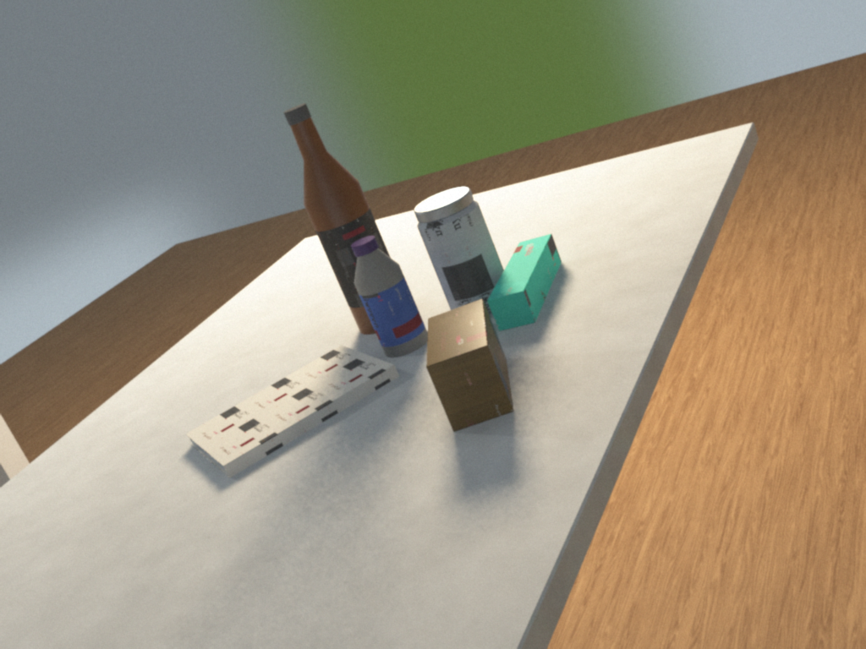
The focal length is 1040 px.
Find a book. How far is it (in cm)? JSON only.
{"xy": [289, 408], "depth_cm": 117.9}
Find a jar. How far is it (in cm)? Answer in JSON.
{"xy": [459, 247], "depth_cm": 122.3}
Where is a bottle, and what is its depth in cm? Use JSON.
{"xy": [387, 300], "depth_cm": 121.6}
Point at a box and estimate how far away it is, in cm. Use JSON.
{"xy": [524, 283], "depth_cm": 118.6}
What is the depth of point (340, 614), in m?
0.791
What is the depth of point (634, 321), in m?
1.079
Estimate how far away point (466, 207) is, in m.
1.222
